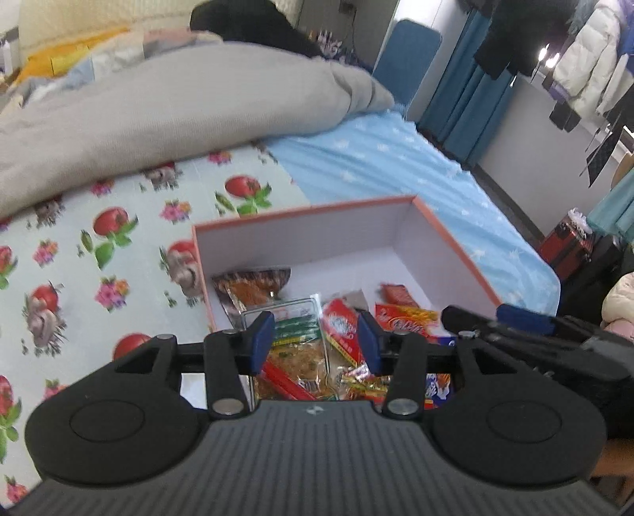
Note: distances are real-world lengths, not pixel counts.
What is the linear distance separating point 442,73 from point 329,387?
2513mm

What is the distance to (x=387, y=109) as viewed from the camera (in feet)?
3.130

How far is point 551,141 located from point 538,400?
7.638ft

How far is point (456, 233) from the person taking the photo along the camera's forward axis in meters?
0.605

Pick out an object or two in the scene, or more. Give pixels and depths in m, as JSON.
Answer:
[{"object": "red-orange packet", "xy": [400, 296], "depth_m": 0.434}, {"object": "pale round label", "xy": [340, 326], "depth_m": 0.365}, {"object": "green-and-white labelled packet", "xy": [297, 324], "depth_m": 0.348}, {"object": "blue star-print sheet", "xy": [396, 167], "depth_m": 0.733}, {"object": "tomato-print cloth", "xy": [99, 254], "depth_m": 0.376}, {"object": "red sausage stick", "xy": [285, 381], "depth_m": 0.300}]

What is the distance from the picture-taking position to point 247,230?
0.356 meters

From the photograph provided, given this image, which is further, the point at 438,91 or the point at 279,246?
the point at 438,91

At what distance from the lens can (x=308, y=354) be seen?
12.93 inches

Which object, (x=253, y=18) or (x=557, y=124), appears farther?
(x=557, y=124)

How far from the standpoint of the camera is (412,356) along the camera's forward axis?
87mm

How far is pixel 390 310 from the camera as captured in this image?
1.325 feet

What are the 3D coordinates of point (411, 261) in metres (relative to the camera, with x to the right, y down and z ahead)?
(0.161, 0.021, 0.490)

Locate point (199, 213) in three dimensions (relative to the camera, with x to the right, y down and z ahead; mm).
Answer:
(-201, -61, 479)

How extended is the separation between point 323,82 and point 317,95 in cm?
6.6

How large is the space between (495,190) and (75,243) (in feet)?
8.395

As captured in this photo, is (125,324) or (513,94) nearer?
(125,324)

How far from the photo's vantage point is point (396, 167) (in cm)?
72.7

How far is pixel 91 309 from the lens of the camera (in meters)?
0.321
